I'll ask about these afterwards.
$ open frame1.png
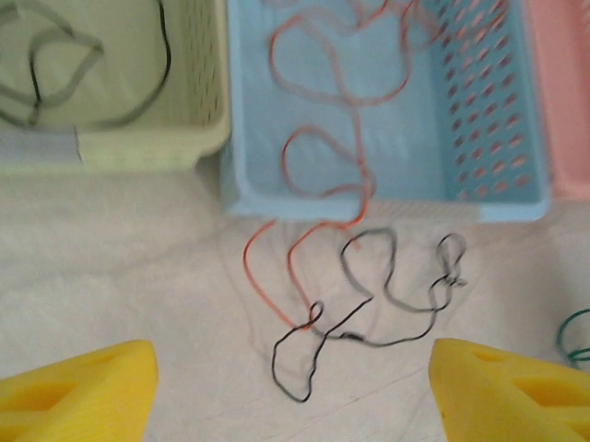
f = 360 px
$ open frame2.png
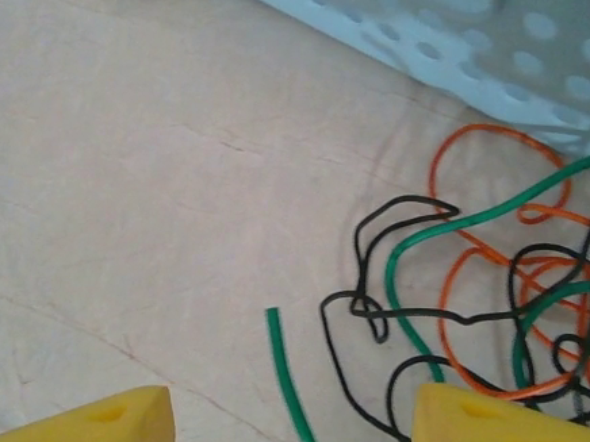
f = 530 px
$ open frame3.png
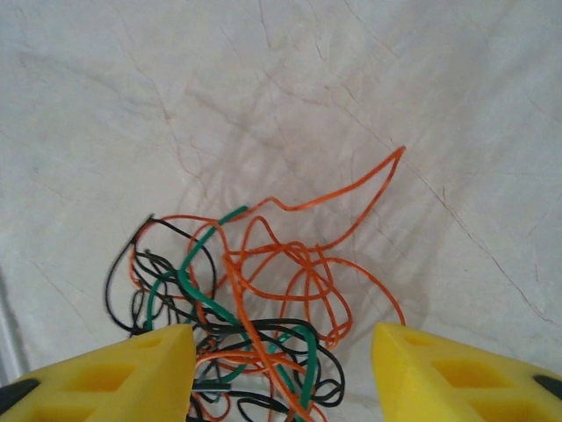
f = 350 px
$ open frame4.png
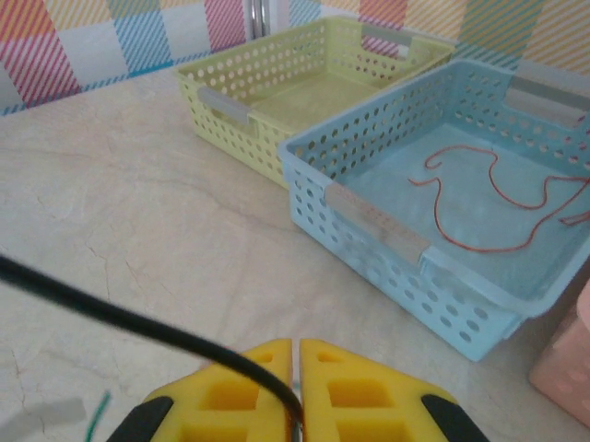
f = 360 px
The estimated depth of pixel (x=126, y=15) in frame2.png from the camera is 23 cm.
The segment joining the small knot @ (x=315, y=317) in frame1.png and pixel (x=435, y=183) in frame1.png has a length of 15 cm.
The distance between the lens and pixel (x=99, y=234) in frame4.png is 34 cm.
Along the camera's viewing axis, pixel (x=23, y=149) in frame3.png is 22 cm out.
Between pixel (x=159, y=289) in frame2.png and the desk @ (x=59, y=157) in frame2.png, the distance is 7 cm.
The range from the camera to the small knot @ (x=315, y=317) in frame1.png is 25 cm.
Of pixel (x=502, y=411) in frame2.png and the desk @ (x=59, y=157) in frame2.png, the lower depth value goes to pixel (x=502, y=411) in frame2.png.
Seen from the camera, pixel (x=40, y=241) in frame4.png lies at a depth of 34 cm.
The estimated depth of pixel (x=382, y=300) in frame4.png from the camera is 28 cm.
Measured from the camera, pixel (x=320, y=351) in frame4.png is 8 cm away.
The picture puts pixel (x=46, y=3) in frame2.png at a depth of 24 cm.
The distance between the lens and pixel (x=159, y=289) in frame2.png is 18 cm.
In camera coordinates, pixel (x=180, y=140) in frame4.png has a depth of 46 cm.
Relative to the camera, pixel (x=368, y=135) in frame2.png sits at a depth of 18 cm.
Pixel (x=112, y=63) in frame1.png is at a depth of 22 cm.
